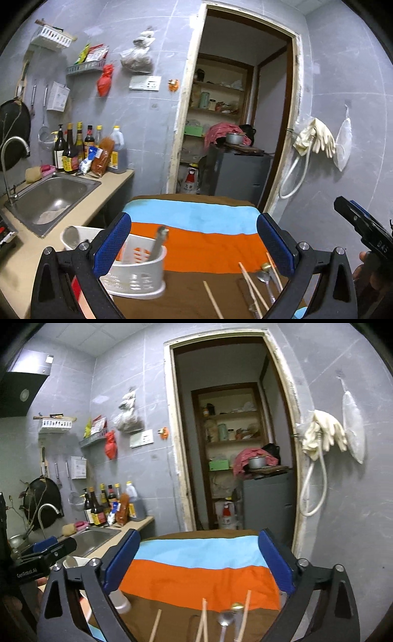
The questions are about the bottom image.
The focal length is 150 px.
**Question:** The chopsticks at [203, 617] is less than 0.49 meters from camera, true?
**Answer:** Yes

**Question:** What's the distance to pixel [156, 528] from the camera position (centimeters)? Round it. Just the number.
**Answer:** 97

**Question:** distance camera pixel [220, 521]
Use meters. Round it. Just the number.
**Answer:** 1.97

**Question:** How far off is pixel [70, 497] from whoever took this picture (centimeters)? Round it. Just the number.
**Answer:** 78

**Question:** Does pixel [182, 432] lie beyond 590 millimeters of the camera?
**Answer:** Yes

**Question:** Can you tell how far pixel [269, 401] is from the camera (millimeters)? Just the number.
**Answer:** 1471

